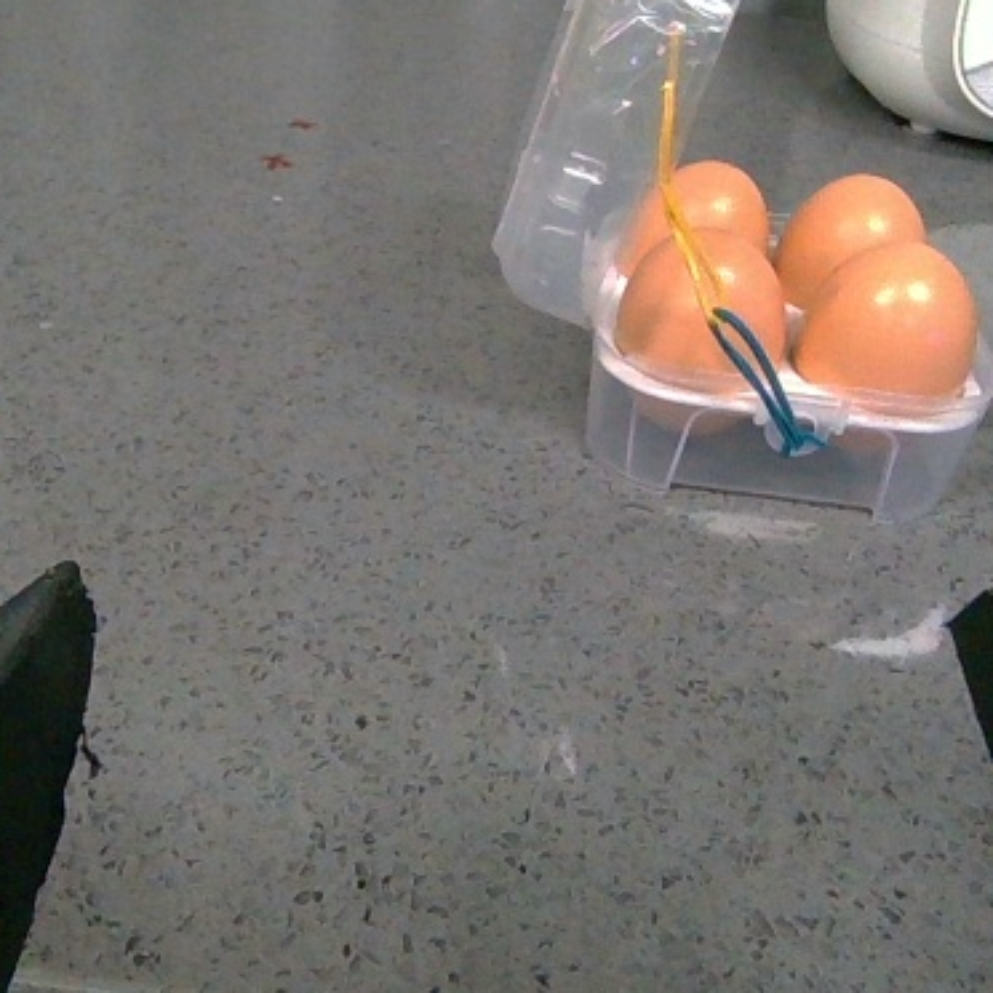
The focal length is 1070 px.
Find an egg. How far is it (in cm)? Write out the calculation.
Position in the image: (892, 321)
Edges: (807, 308), (977, 327)
Size in the image = sqrt((977 - 807)^2 + (327 - 308)^2) = 171 px
Physical size: about 4.0 cm
Depth = focal length * physical size / size in the image = 1070 * 4.0 / 171 = 25.0 cm
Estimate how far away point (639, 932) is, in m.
0.177
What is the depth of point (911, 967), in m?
0.174
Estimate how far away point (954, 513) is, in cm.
27.6
